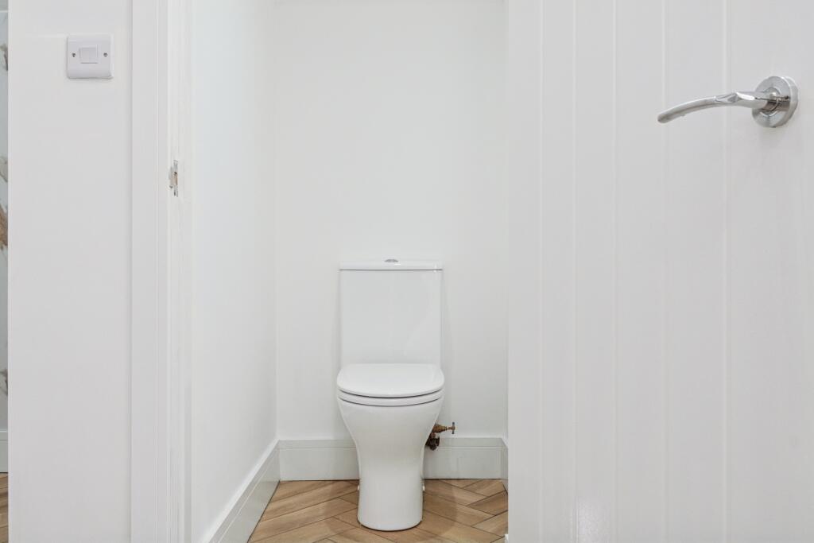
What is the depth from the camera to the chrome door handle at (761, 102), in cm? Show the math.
Opposite edges: (660, 113), (794, 112)
Actual size across the line of sight ≈ 14.9 cm
Size in pixels = √((794 − 660)² + (113 − 112)²) = 134 px
Focal length ≈ 680 px
Depth = focal length × actual size ÷ size in pixels = 680 × 14.9 ÷ 134 = 75.6 cm
